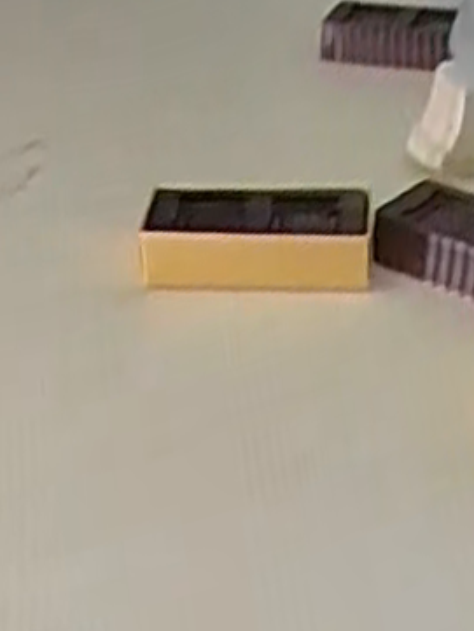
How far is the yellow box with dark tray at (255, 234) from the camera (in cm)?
64.8
